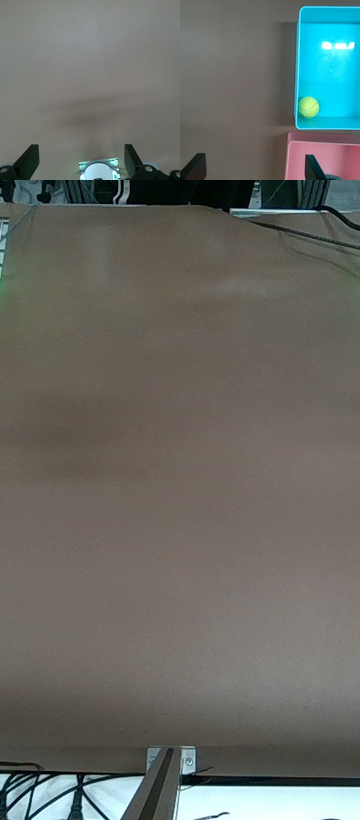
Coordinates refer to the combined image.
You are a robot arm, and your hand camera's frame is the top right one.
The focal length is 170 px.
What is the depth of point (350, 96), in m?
0.55
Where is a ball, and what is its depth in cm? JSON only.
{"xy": [309, 107], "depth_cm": 50.7}
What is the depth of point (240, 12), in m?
0.51
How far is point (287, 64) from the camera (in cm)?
53.7
